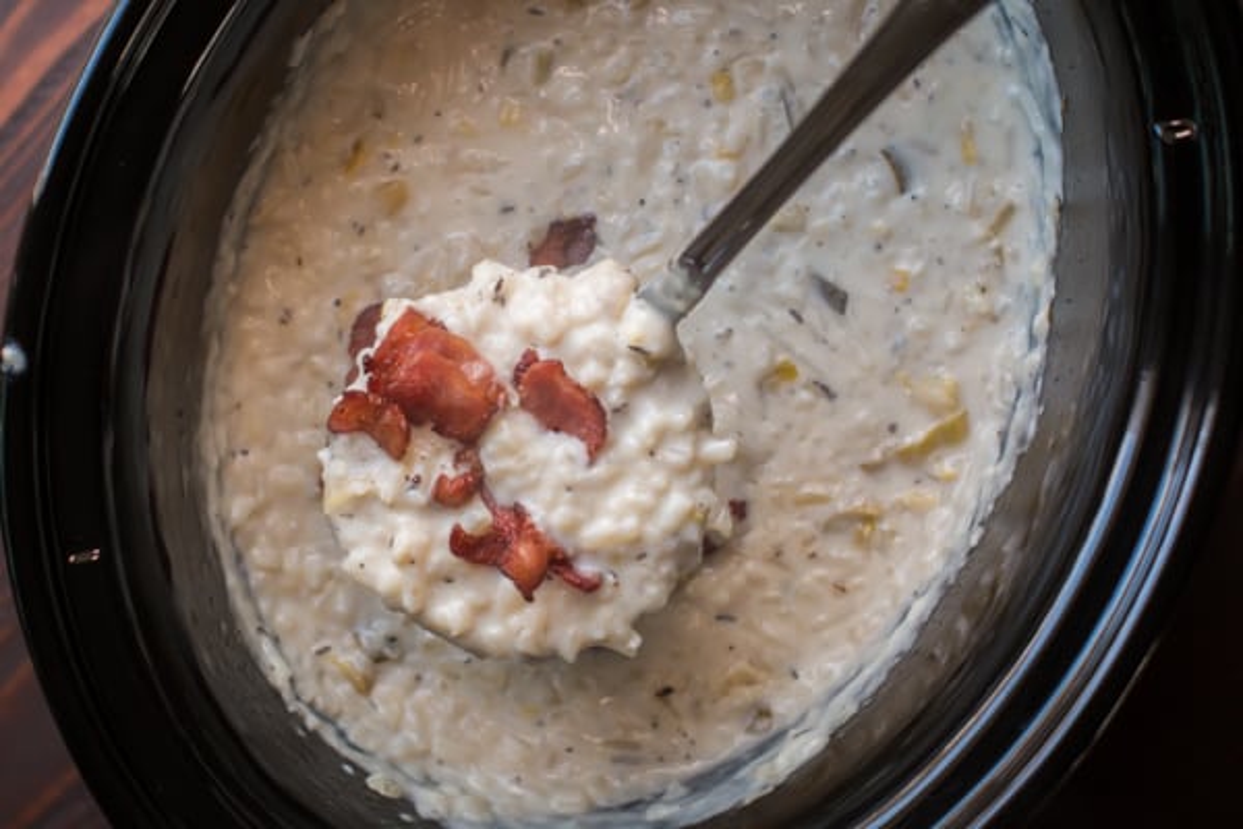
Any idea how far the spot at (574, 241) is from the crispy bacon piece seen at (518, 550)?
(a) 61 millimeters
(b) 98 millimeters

(b) 98 millimeters

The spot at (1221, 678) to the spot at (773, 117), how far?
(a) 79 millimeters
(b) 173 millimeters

(b) 173 millimeters

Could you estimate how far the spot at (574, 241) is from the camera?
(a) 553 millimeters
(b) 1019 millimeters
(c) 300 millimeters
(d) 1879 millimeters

(a) 553 millimeters

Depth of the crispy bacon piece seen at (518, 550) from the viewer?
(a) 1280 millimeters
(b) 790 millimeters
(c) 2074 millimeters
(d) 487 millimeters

(d) 487 millimeters

